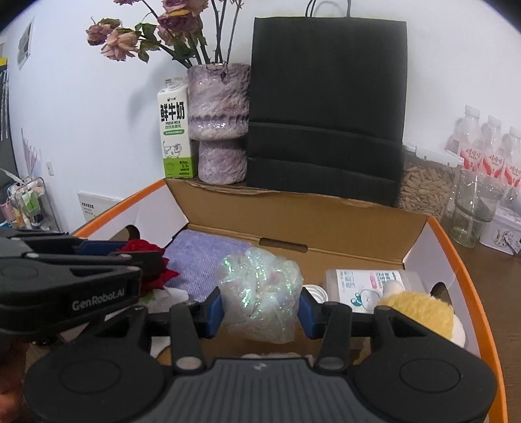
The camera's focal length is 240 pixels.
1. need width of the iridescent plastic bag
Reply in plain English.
I'd estimate 1.6 inches.
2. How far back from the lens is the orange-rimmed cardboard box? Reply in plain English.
10.6 inches or so.
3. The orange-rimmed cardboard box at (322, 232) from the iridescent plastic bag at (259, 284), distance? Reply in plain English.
That's roughly 6.5 inches.
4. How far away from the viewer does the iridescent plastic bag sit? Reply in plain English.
About 4.9 inches.
